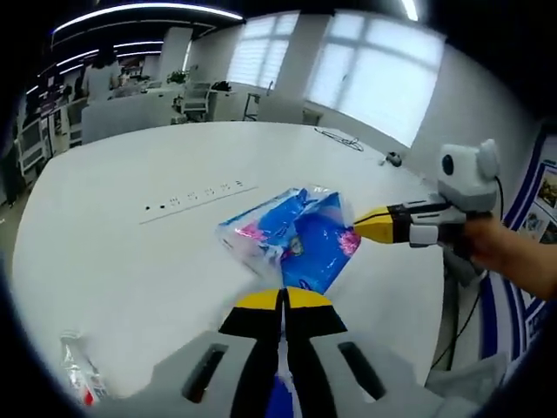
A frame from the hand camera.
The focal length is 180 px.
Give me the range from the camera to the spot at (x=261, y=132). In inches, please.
34 inches
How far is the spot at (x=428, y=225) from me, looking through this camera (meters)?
0.14 meters
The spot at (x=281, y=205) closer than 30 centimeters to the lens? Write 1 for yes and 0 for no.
1
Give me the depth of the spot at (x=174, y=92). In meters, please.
2.12 meters
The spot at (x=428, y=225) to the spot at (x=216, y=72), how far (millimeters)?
5207 millimeters
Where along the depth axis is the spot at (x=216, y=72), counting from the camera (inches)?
139 inches
